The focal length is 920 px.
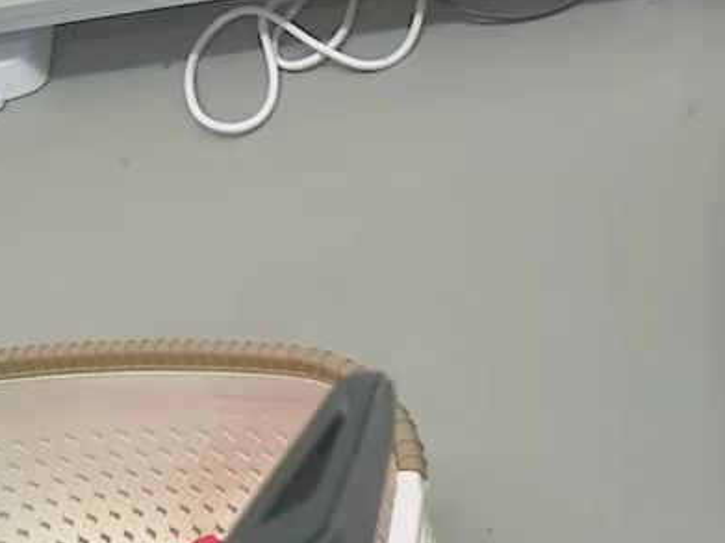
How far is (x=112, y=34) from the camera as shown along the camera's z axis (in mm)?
890

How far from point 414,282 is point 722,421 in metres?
0.22

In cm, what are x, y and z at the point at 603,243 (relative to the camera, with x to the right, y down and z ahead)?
(15.1, -1.9, 56.4)

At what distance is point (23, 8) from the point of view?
794 millimetres

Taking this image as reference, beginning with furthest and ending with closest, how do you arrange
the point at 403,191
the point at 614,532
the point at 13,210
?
the point at 13,210, the point at 403,191, the point at 614,532

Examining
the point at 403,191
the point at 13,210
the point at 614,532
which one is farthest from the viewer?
the point at 13,210

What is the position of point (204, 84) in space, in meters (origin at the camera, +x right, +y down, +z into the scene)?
(-0.123, -0.150, 0.795)

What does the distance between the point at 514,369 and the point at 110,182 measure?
37.3 cm

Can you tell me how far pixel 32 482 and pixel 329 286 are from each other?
0.708 ft

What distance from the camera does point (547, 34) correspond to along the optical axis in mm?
720

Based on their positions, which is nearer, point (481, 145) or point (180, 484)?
point (180, 484)

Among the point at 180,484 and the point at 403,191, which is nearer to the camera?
the point at 180,484

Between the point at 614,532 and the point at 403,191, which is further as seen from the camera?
the point at 403,191

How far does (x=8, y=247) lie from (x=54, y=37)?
0.26 meters

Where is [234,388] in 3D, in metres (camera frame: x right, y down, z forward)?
(-0.051, 0.048, 0.386)

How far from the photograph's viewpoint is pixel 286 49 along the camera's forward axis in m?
0.80

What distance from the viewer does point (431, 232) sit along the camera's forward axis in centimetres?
61.4

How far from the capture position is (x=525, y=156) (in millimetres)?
636

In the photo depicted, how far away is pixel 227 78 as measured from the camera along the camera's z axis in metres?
0.79

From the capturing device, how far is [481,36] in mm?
743

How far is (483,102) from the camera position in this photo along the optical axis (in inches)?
27.00

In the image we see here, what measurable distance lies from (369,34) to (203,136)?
6.20 inches

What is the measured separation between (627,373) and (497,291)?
105 mm
